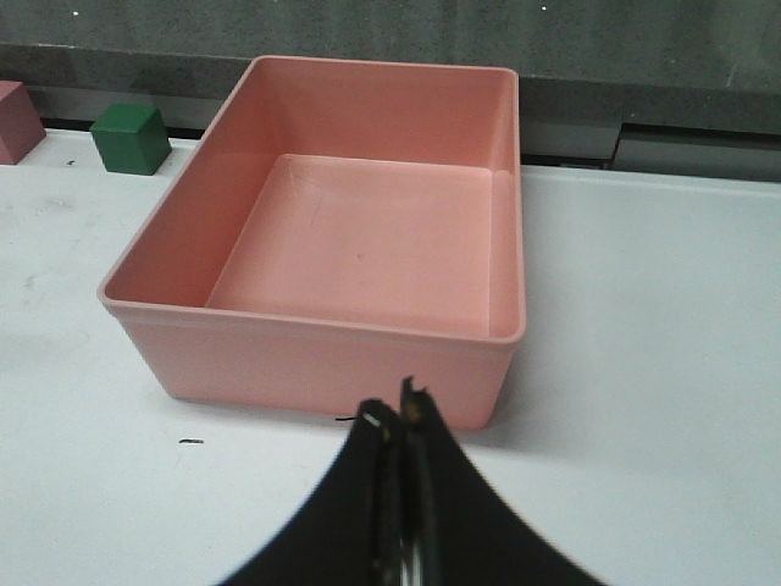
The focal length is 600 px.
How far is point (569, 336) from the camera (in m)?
0.446
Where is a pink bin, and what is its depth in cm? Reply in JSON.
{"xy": [326, 256], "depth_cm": 50.4}
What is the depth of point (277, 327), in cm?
32.8
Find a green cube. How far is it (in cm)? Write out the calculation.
Pixel: (128, 134)
Edges: (119, 104), (142, 173)
Apparent span = √((142 − 119)² + (173 − 104)²) = 73 px
Actual span ≈ 7.0 cm
Distance from the camera = focal length × actual span / apparent span = 600 × 7.0 / 73 = 57.5 cm
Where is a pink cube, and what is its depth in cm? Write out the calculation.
Pixel: (22, 131)
Edges: (22, 83), (22, 158)
Apparent span = 158 − 83 = 75 px
Actual span ≈ 7.4 cm
Distance from the camera = focal length × actual span / apparent span = 600 × 7.4 / 75 = 59.2 cm
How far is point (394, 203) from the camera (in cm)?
55.7
